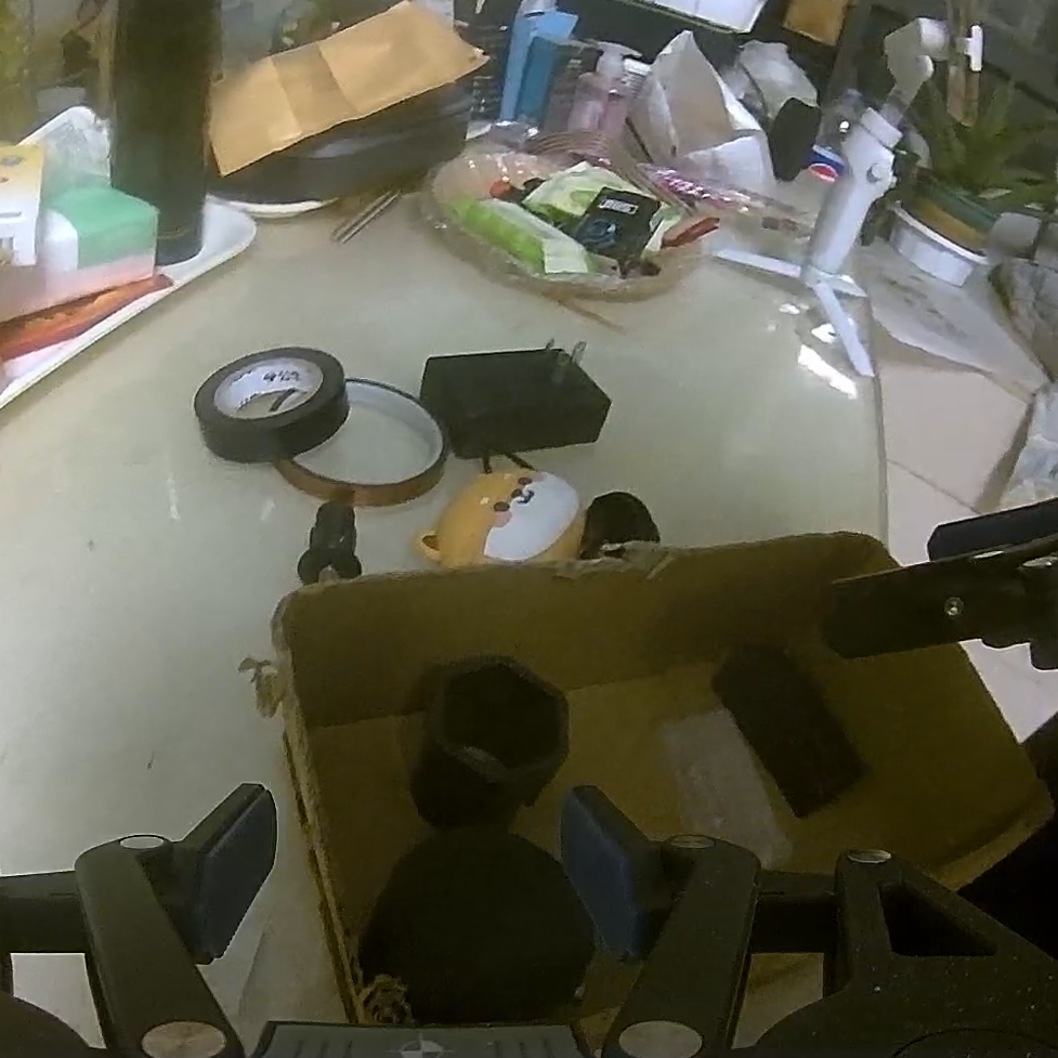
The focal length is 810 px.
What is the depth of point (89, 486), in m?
0.343
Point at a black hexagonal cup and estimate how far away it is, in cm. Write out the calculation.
Pixel: (501, 774)
Edge pixels: (425, 732), (562, 762)
Span in pixels = √((562 - 425)² + (762 - 732)²) = 140 px
Actual span ≈ 4.1 cm
Depth = focal length · actual span / span in pixels = 810 · 4.1 / 140 = 23.7 cm
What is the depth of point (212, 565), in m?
0.324
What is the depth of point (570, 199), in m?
0.578
